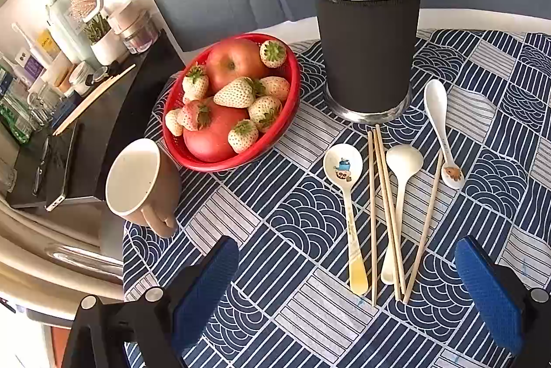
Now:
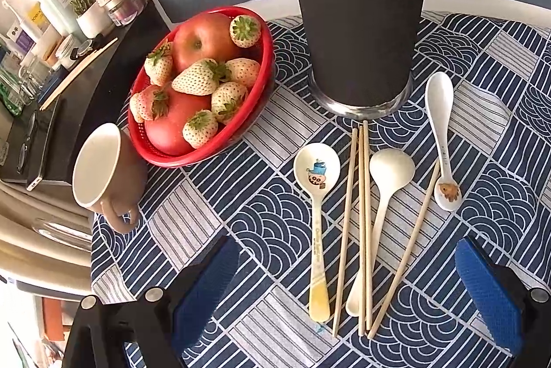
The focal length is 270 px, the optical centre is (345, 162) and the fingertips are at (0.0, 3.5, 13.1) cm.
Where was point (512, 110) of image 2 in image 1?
[497, 105]
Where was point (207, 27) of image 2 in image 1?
[240, 50]
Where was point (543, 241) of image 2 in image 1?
[538, 208]
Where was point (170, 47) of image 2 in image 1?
[204, 69]
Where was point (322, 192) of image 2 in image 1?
[349, 184]
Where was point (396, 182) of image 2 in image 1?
[410, 170]
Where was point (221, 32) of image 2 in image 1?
[252, 54]
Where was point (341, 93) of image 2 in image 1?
[356, 103]
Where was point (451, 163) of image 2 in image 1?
[452, 152]
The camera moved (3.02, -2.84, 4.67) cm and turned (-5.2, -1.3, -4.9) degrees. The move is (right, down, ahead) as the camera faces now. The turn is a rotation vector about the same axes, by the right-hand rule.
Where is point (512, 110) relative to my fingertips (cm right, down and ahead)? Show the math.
Match in image 1: (497, 105)
Lens distortion: too large to triangulate
Depth ≈ 26.9 cm
Right of the camera ≈ 19.7 cm
Down from the camera ≈ -6.1 cm
From the fingertips = (right, down, depth) - fingertips = (19.7, -6.1, 26.9) - (0.0, 3.5, 13.1) = (19.7, -9.6, 13.8) cm
Between the fingers? no
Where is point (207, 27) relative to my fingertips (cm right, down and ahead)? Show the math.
Match in image 1: (240, 50)
Lens distortion: too large to triangulate
Depth ≈ 20.4 cm
Right of the camera ≈ -12.8 cm
Down from the camera ≈ -12.5 cm
From the fingertips = (right, down, depth) - fingertips = (-12.8, -12.5, 20.4) - (0.0, 3.5, 13.1) = (-12.8, -16.0, 7.3) cm
Between the fingers? no
